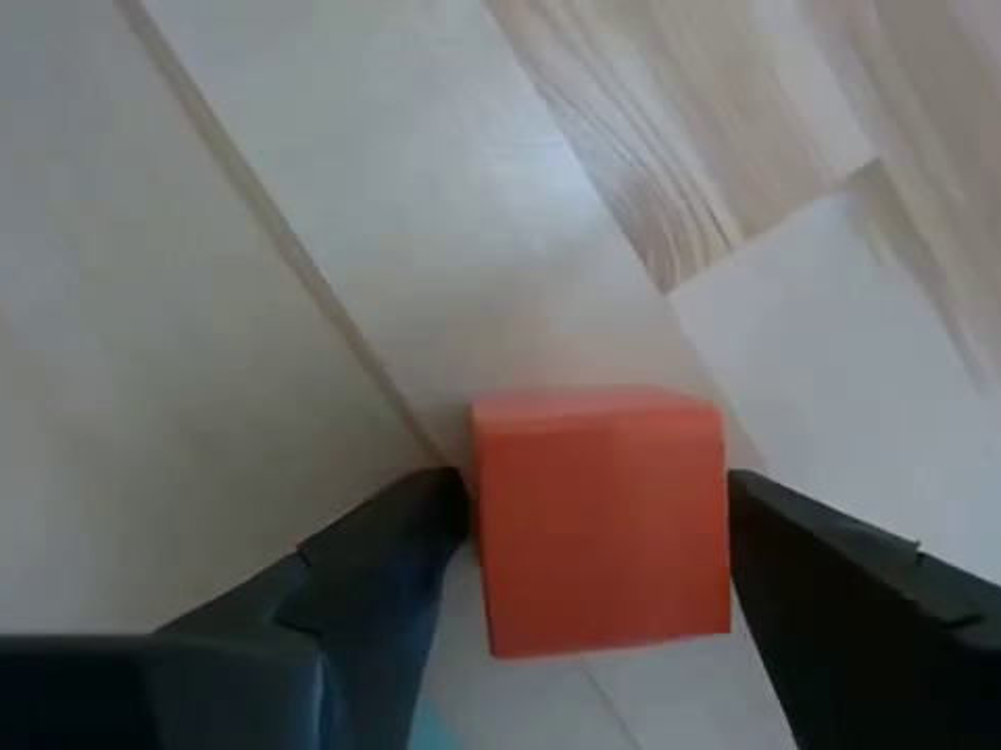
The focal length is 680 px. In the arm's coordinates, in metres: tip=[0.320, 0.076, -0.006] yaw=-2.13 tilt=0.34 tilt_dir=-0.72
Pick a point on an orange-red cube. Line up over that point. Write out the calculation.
Orange-red cube: at (597, 521)
Going straight down, the gripper lands at: (587, 495)
Offset right in the image ≈ -0.002 m
Offset up in the image ≈ 0.002 m
Image right, in the arm's axes = (cos(yaw), sin(yaw)) = (cos(-2.13), sin(-2.13)) = (-0.531, -0.848)
Image up, in the arm's axes = (-sin(yaw), cos(yaw)) = (0.848, -0.531)
Move = offset right * image right + offset up * image up = -0.002 * (-0.531, -0.848) + 0.002 * (0.848, -0.531) = (0.003, 0.001) m
New position = tip + move = (0.320, 0.076) + (0.003, 0.001) = (0.323, 0.077) m
Distance to move = sqrt(0.003^2 + 0.001^2) = 0.003 m
Lined up before moving (within 0.02 m)? 0.003 < 0.02, so yes
